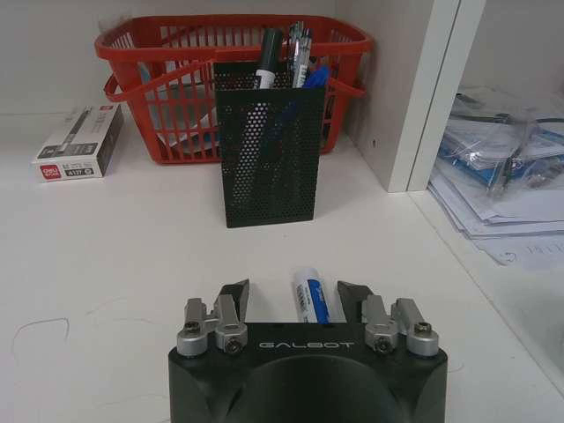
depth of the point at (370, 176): 330 mm
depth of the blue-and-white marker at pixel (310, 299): 201 mm
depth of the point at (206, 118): 321 mm
